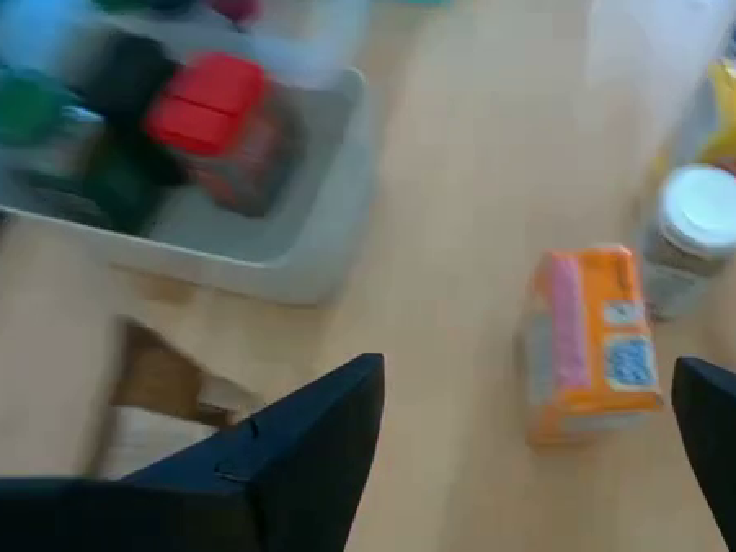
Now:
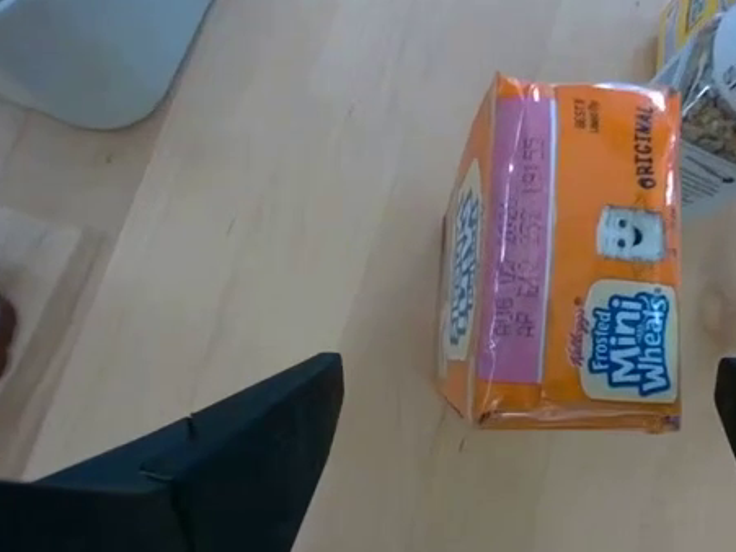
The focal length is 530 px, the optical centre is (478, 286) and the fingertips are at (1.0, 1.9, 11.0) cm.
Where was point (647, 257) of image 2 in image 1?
[629, 321]
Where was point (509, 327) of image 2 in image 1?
[570, 363]
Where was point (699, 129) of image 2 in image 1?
[663, 256]
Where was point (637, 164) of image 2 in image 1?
[619, 280]
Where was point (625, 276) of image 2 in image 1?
[620, 331]
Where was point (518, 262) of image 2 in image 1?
[568, 333]
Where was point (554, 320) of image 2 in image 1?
[591, 357]
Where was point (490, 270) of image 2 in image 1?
[556, 339]
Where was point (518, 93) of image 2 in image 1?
[558, 259]
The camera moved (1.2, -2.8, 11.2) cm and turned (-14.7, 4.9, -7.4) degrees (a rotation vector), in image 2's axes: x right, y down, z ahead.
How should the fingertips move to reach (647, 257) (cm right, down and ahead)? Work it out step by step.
In image 1: (629, 321)
Lens distortion: small
Corrected for the turn = (629, 321) rotated by (14.7, -4.9, 7.4) degrees = (585, 201)
Disparity in x = 585 - 647 = -62 px
Pixels from centre = 585 - 478 = 107 px
Depth = (focal length * move right - pixels from centre * move ahead) / disparity = (530 * 1.2 - 107 * 11.2) / (-62) = (636 - 1198.4) / (-62) = -562.4 / (-62) = 9.1 cm
Right of the camera = (x - centre x) * depth / focal length = (647 - 478) * 9.1 / 530 = 2.9 cm
Down from the camera = (y - centre y) * depth / focal length = (257 - 286) * 9.1 / 530 = -0.5 cm
From the fingertips = (right, down, depth) - fingertips = (2.9, -0.5, 9.1) - (1.0, 1.9, 11.0) = (1.9, -2.4, -1.9) cm
Between the fingers? no
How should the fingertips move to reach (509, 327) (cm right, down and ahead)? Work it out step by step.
In image 1: (570, 363)
Lens distortion: small
Corrected for the turn = (570, 363) rotated by (14.7, -4.9, 7.4) degrees = (522, 235)
Disparity in y = 235 - 327 = -92 px
Pixels from centre = 235 - 286 = -51 px
Depth = (focal length * move down - pixels from centre * move ahead) / disparity = (530 * (-2.8) - (-51) * 11.2) / (-92) = (-1484 - (-571.2)) / (-92) = -912.8 / (-92) = 9.9 cm
Right of the camera = (x - centre x) * depth / focal length = (509 - 478) * 9.9 / 530 = 0.6 cm
Down from the camera = (y - centre y) * depth / focal length = (327 - 286) * 9.9 / 530 = 0.8 cm
From the fingertips = (right, down, depth) - fingertips = (0.6, 0.8, 9.9) - (1.0, 1.9, 11.0) = (-0.4, -1.1, -1.1) cm
Between the fingers? maybe
